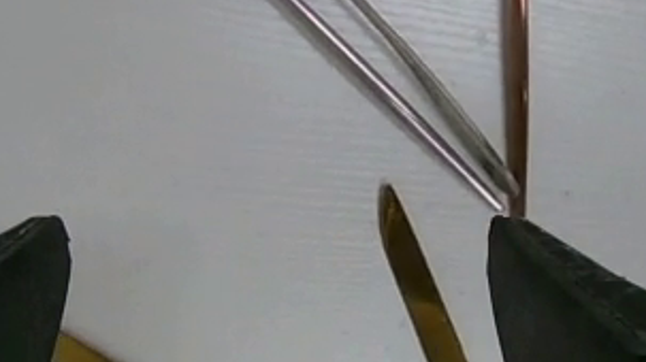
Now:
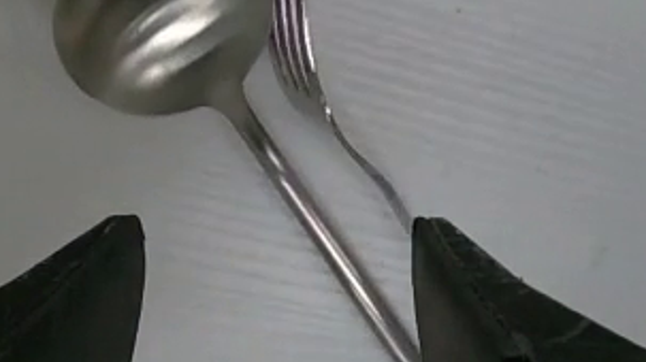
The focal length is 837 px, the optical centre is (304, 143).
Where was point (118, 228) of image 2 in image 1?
on the gripper
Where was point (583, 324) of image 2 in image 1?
on the gripper
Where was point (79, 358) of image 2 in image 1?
on the gripper
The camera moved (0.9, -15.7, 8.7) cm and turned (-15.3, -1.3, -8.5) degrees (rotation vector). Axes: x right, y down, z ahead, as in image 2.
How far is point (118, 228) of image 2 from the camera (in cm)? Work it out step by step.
Same point in image 1: it moves with the camera, so can't triangulate
Depth by eye: about 13.6 cm
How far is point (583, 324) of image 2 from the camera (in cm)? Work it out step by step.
Same point in image 1: it moves with the camera, so can't triangulate
Depth by eye: about 9.3 cm
